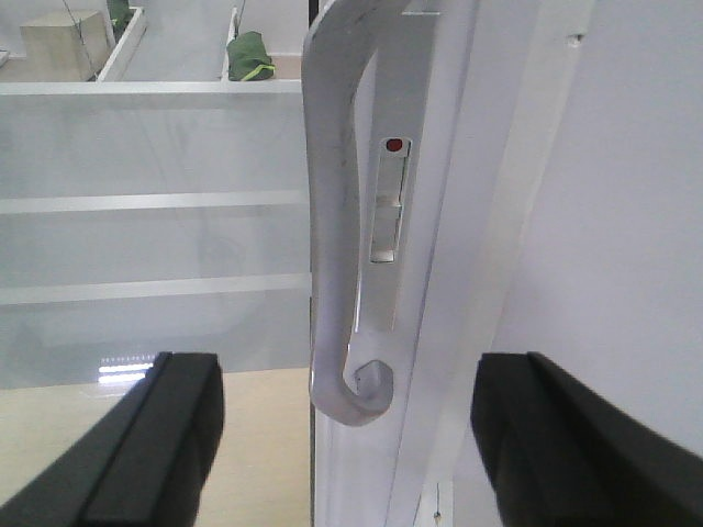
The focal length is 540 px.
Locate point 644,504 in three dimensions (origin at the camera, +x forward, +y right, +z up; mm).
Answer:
(70, 37, -33)

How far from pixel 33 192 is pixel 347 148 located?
0.658 ft

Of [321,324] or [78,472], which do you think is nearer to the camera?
[78,472]

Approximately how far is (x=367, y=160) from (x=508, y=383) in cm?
20.8

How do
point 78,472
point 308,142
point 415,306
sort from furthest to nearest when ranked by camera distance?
point 415,306, point 308,142, point 78,472

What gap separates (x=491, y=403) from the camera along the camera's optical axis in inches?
4.03

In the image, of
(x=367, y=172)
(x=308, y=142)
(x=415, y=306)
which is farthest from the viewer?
(x=415, y=306)

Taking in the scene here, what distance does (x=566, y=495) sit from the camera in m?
0.075

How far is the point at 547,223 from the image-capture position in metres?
0.334

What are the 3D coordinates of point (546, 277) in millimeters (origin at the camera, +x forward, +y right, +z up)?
(347, 124, -21)

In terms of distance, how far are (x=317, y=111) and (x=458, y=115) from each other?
3.75 inches

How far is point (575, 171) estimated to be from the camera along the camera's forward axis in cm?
30.4

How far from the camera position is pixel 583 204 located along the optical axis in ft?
1.000

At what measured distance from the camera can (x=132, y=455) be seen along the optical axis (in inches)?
3.22

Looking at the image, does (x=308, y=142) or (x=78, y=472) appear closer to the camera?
(x=78, y=472)

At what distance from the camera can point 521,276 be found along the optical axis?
1.215 ft

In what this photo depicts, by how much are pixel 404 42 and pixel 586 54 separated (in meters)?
0.095

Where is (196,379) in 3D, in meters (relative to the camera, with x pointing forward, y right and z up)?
(0.100, -0.028, -0.025)

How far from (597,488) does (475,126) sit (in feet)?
0.785

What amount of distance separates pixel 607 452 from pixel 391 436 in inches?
16.27

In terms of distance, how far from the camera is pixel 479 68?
0.896ft

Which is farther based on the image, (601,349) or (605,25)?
(601,349)

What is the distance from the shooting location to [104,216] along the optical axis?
0.335m
